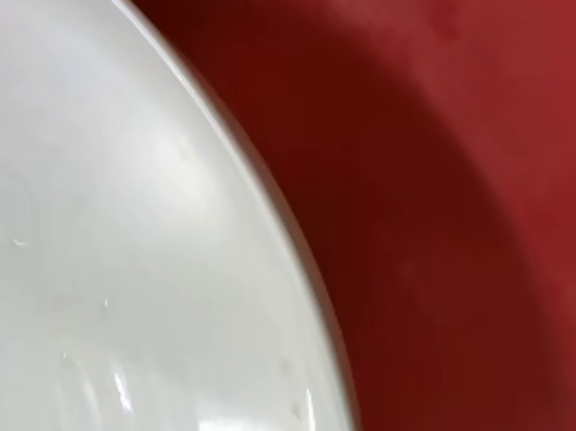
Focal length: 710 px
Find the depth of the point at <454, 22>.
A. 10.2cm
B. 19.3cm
A. 10.2cm
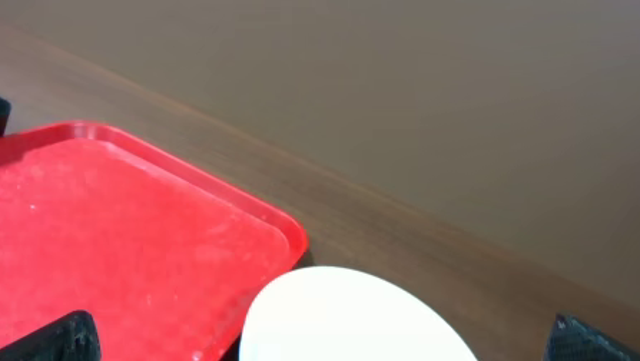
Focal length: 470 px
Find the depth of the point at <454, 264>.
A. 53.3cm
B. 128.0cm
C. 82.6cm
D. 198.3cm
A. 53.3cm
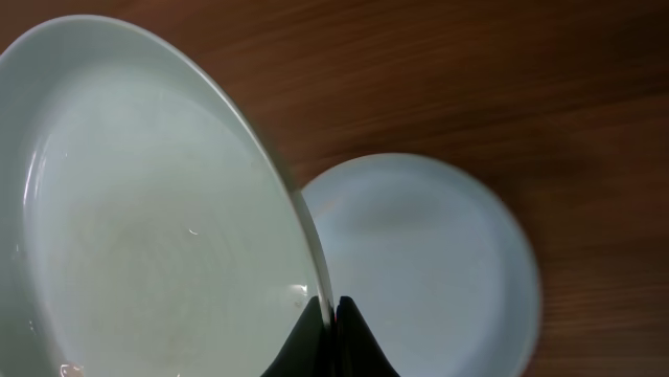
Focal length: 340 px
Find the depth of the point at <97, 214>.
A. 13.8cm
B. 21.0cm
A. 13.8cm
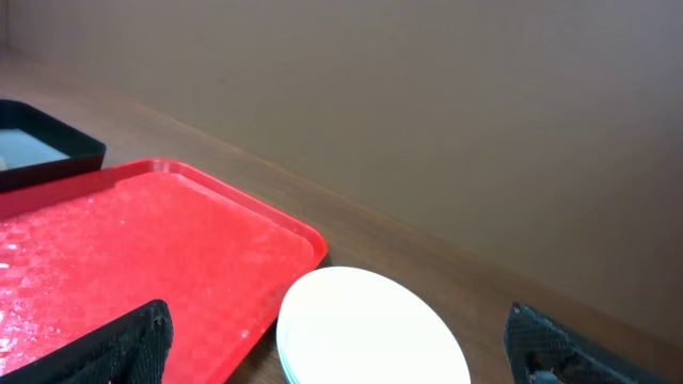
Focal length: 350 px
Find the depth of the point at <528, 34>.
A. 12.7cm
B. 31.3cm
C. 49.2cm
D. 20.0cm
C. 49.2cm
